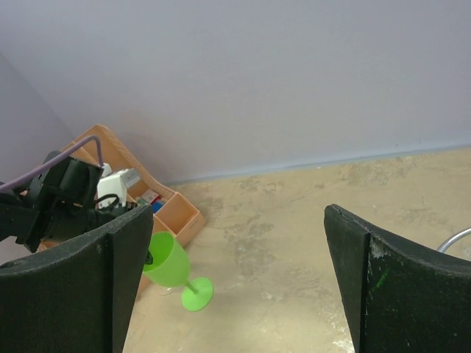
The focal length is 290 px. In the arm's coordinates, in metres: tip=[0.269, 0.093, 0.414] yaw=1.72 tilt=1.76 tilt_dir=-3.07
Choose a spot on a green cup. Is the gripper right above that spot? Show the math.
Green cup: at (169, 270)
Where the gripper would land: below the image
Offset right in the image ~ -0.234 m
Offset up in the image ~ 0.177 m
Image right, in the arm's axes = (cos(yaw), sin(yaw)) = (cos(1.72), sin(1.72)) = (-0.149, 0.989)
Image up, in the arm's axes = (-sin(yaw), cos(yaw)) = (-0.989, -0.149)
Move = offset right * image right + offset up * image up = -0.234 * (-0.149, 0.989) + 0.177 * (-0.989, -0.149) = (-0.140, -0.258) m
Goal = tip + move = (0.269, 0.093) + (-0.140, -0.258) = (0.129, -0.165) m
Distance to move = sqrt((-0.140)**2 + (-0.258)**2) = 0.294 m
Lined up (within 0.02 m)? 0.294 >= 0.02, so no
